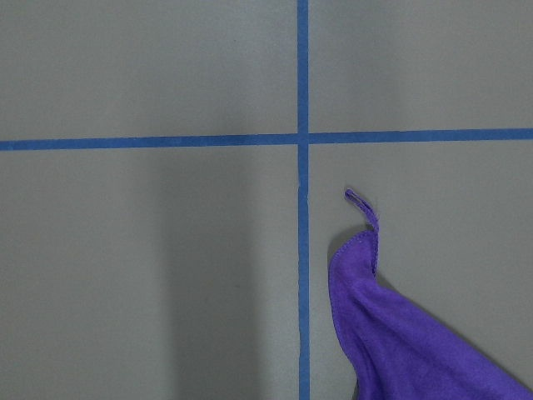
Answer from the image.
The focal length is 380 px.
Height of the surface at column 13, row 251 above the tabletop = 0.0 inches.
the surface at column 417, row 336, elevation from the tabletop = 0.7 inches.
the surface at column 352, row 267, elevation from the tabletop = 0.6 inches.
